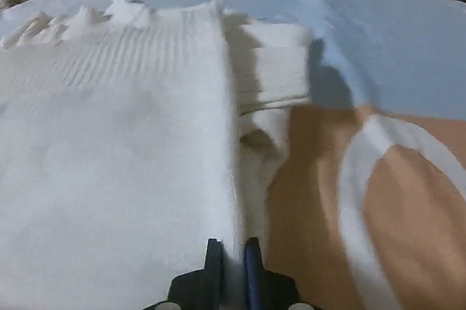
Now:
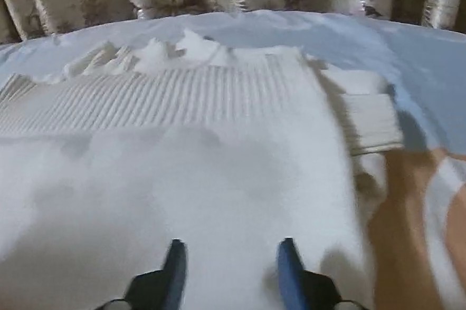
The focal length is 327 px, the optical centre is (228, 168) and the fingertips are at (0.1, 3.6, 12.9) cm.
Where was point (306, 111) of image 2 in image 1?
[206, 66]
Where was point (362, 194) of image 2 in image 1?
[257, 153]
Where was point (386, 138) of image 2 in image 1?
[290, 92]
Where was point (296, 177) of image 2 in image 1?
[185, 135]
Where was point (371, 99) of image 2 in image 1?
[287, 52]
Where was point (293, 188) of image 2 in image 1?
[181, 147]
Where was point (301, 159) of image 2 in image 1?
[192, 116]
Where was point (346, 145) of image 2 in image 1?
[235, 99]
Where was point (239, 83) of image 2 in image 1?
[151, 43]
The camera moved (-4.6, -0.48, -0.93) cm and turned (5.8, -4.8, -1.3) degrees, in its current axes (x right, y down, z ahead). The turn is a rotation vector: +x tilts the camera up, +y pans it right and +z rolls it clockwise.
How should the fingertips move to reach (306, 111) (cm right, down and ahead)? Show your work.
Match in image 1: (206, 66)
Lens distortion: small
Corrected for the turn = (206, 66) rotated by (-5.8, 4.8, 1.3) degrees = (236, 101)
Parallax in x = 236 - 306 = -70 px
Pixels from centre = 236 - 228 = 8 px
Depth = (focal length * move right - pixels from centre * move ahead) / parallax = (327 * (-4.6) - 8 * (-0.93)) / (-70) = (-1504.2 - (-7.44)) / (-70) = -1496.76 / (-70) = 21.4 cm
Right of the camera ≈ 5.3 cm
Down from the camera ≈ -3.8 cm
From the fingertips = (right, down, depth) - fingertips = (5.3, -3.8, 21.4) - (0.1, 3.6, 12.9) = (5.2, -7.4, 8.5) cm
Is that point where the fingertips would close? no
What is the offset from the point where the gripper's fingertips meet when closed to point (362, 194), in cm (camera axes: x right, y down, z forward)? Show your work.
Match in image 1: (257, 153)
Lens distortion: too large to triangulate
Estimated depth ≈ 17.5 cm
Right of the camera ≈ 7.6 cm
Down from the camera ≈ 1.5 cm
From the fingertips = (right, down, depth) - fingertips = (7.6, 1.5, 17.5) - (0.1, 3.6, 12.9) = (7.5, -2.1, 4.6) cm
Is that point where the fingertips would close? no
